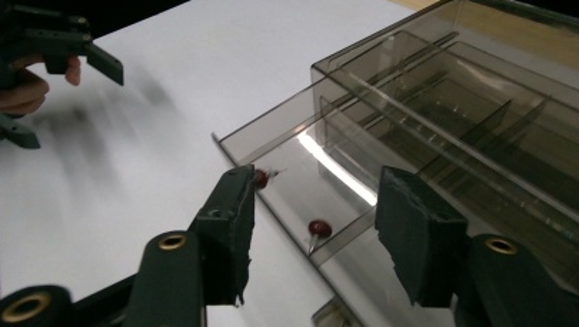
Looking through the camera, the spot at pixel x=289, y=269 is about 21.2 centimetres away.
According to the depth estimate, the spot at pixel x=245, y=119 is 31.1 centimetres from the camera.
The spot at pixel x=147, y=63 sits 40.6 centimetres from the camera.
